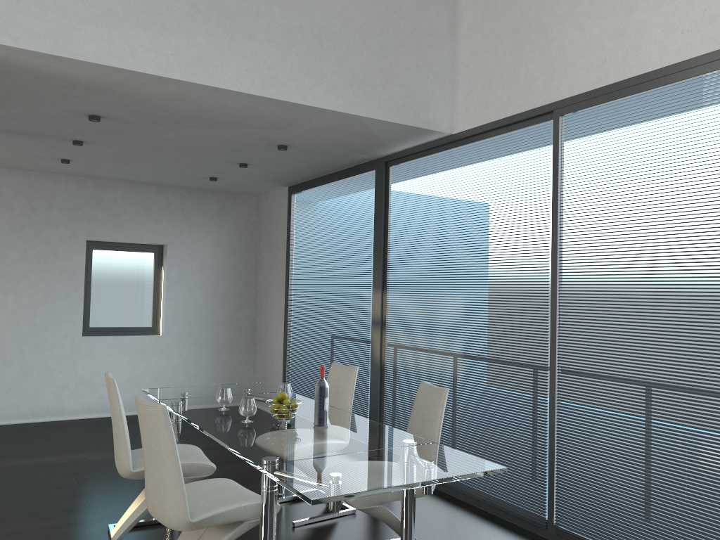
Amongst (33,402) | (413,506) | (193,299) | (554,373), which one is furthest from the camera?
(193,299)

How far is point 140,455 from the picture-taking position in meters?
3.71

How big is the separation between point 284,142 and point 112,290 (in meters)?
3.42

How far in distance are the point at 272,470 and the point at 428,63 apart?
3.28m

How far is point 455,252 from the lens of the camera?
15.4 ft

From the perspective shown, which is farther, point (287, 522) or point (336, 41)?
point (336, 41)

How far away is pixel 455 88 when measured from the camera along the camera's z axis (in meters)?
4.75

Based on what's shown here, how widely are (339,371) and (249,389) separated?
2.38ft

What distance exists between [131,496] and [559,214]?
3.48m

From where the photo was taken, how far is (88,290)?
7191 mm

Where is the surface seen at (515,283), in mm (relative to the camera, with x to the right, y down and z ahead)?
(1041, 92, 4168)

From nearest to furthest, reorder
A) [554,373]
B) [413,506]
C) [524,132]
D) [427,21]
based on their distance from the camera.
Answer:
[413,506] < [554,373] < [524,132] < [427,21]

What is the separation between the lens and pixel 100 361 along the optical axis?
7054mm

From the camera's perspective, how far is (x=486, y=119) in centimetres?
444

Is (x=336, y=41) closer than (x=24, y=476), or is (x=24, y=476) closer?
(x=336, y=41)

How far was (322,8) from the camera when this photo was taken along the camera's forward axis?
419cm

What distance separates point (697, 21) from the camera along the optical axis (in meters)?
3.13

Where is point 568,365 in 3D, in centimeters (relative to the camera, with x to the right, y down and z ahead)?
(125, 57, 373)

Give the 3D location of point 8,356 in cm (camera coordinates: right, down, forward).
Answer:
(-371, 92, 659)

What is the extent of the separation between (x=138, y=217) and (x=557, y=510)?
219 inches

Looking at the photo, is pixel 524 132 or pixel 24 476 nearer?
pixel 524 132

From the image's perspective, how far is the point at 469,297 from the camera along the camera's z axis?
450 cm

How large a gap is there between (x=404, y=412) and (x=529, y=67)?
9.22 feet
